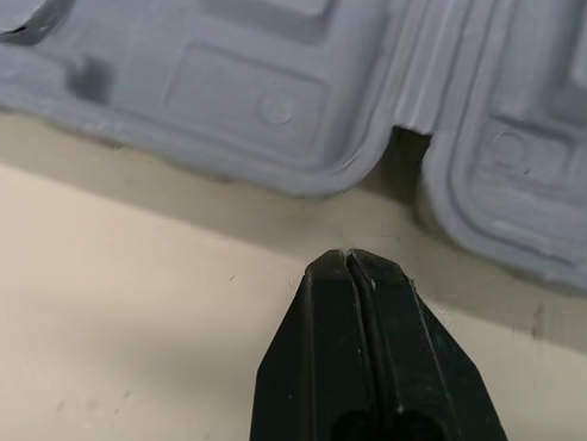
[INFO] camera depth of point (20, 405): 9.9 centimeters.
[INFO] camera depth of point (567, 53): 10.0 centimeters.
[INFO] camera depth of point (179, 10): 10.3 centimeters.
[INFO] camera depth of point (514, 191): 9.6 centimeters.
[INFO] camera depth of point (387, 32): 10.0 centimeters.
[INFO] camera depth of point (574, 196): 10.0 centimeters.
